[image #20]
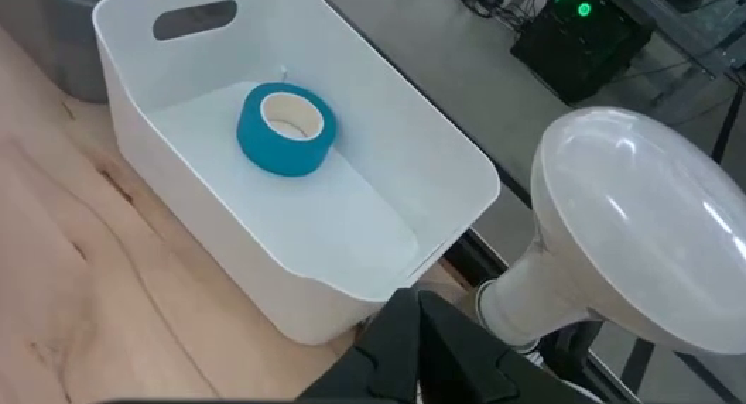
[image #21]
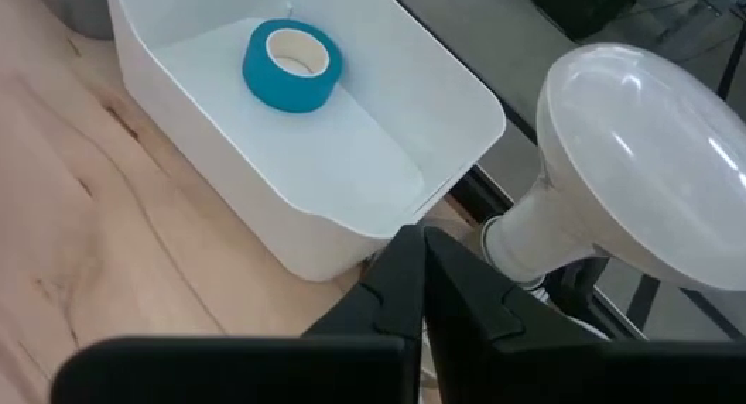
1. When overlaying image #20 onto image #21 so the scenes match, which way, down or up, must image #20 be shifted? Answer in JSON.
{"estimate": "up"}
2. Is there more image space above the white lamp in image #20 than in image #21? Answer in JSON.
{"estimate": "yes"}
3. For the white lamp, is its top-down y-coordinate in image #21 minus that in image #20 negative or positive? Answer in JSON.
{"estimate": "negative"}
